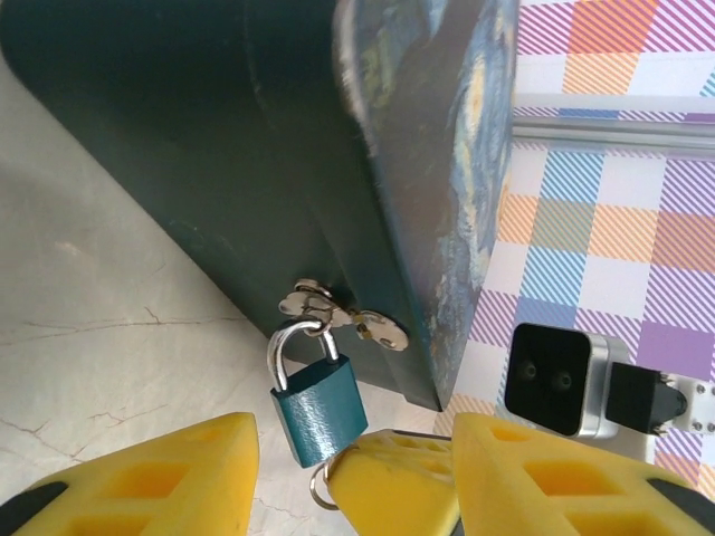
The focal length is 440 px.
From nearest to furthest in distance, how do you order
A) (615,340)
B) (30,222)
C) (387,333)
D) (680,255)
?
1. (30,222)
2. (387,333)
3. (615,340)
4. (680,255)

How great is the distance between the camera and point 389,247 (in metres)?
0.084

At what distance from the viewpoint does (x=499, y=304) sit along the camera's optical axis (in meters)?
0.717

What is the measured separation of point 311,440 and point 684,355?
0.695 meters

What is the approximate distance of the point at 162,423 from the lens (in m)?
0.138

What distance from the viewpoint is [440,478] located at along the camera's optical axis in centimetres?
12.6

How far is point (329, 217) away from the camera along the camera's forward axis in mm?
81

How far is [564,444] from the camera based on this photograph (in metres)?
0.073

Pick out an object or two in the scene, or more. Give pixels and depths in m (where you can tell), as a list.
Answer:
- teal padlock [318,408]: 0.120 m
- hasp [335,313]: 0.119 m
- small ring [317,491]

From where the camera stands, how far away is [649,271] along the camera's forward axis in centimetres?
65.8

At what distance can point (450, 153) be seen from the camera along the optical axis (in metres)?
0.107

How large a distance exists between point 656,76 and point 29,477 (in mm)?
768

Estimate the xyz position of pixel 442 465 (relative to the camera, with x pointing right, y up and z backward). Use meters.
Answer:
(0.030, -0.064, -0.142)

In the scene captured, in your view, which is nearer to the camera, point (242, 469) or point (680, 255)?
point (242, 469)

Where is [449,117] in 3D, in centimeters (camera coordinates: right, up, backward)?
(2.2, 3.4, -9.9)

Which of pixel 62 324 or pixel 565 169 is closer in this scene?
pixel 62 324

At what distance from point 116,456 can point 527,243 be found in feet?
2.433

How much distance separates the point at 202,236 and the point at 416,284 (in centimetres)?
5.7
